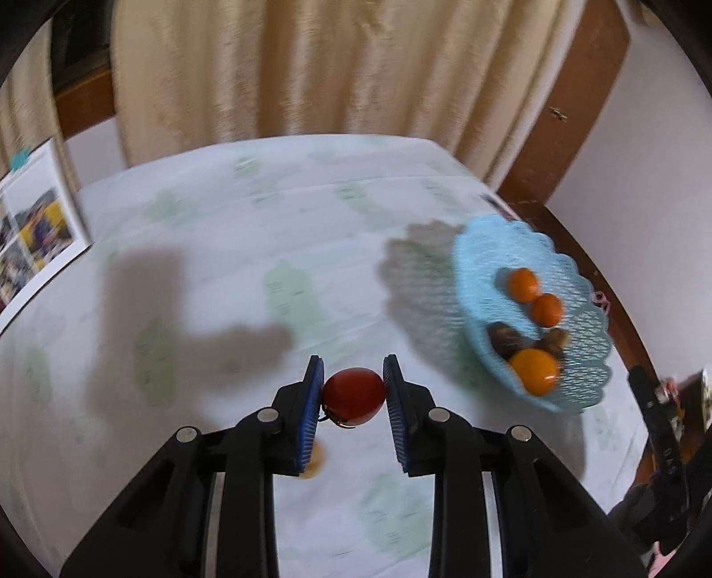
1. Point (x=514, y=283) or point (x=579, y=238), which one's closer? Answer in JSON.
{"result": "point (x=514, y=283)"}
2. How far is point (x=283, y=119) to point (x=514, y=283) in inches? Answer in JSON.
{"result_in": 20.2}
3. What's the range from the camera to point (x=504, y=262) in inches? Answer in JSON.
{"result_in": 11.0}
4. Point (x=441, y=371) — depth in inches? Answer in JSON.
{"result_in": 8.2}
